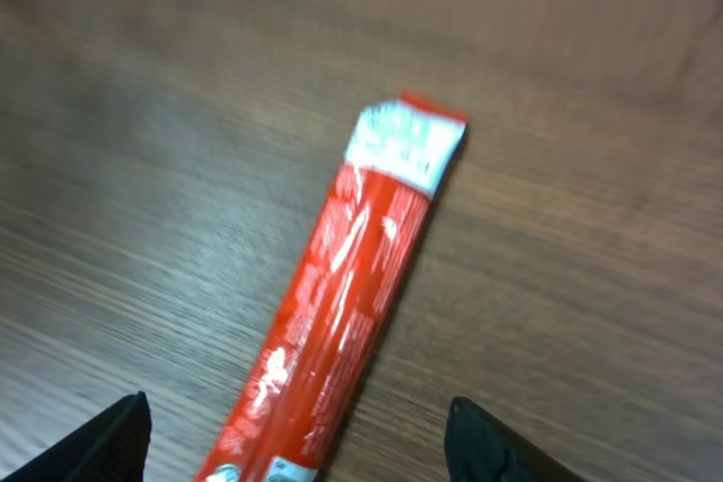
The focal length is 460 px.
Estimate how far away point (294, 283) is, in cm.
13.4
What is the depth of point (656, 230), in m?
0.129
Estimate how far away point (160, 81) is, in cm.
17.0
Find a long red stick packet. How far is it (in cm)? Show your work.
Position in the image: (346, 315)
Edges: (286, 292), (378, 336)
Apparent size = √((378 - 286)² + (336 - 292)²) = 102 px
Real size ≈ 2.9 cm
Depth = focal length × real size / apparent size = 460 × 2.9 / 102 = 13.1 cm
